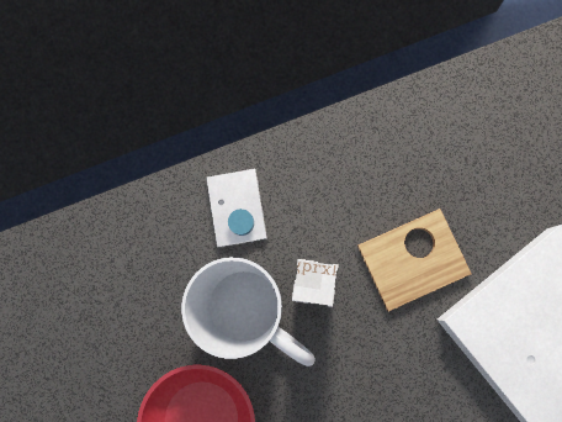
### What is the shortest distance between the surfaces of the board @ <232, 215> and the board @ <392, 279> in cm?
8cm

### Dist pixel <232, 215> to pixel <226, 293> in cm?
7cm

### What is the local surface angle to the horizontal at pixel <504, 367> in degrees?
0°

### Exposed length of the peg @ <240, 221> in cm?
1cm

